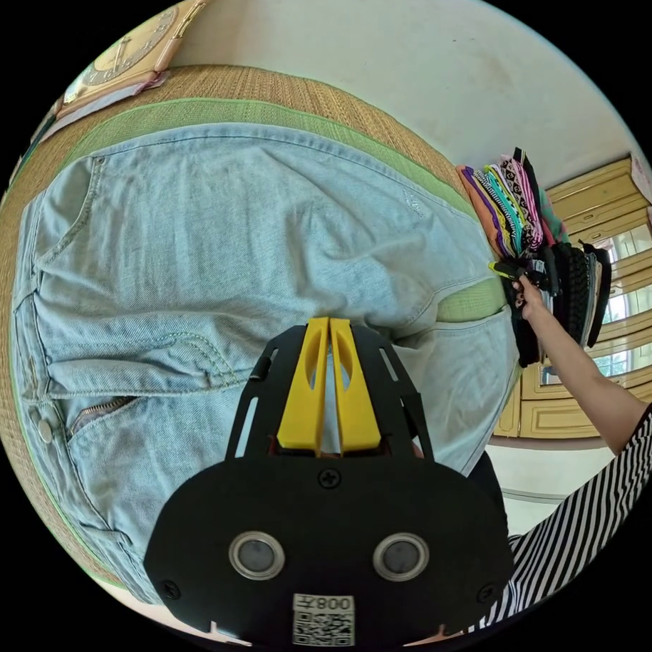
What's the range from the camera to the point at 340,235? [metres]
0.214 metres
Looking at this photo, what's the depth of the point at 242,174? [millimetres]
169 millimetres
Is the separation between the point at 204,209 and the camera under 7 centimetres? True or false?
false
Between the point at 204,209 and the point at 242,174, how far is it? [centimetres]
6.1 centimetres
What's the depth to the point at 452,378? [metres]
0.275 metres
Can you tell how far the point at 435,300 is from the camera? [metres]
0.273 metres
